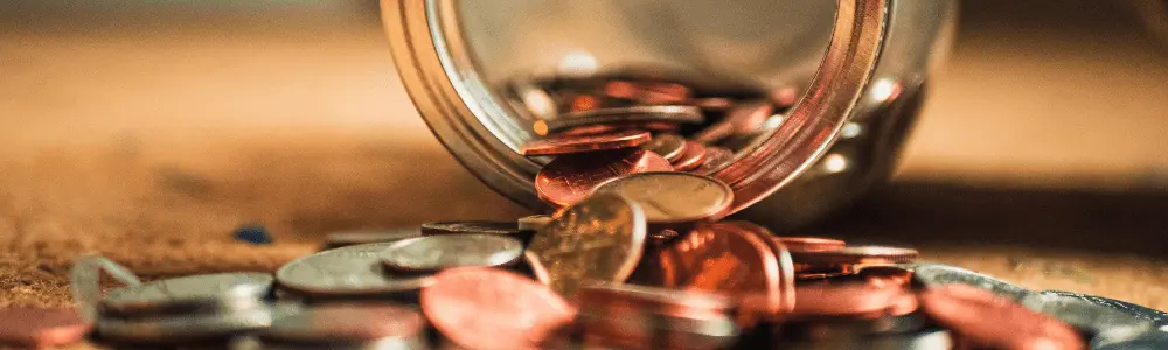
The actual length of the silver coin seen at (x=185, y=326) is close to 2 cm.
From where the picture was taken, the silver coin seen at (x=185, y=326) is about 17 cm away.
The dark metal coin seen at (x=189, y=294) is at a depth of 17 cm.
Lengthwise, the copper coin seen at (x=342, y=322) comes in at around 2 cm.
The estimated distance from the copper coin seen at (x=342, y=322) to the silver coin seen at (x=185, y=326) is 2 cm.
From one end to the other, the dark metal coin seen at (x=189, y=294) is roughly 2 cm.
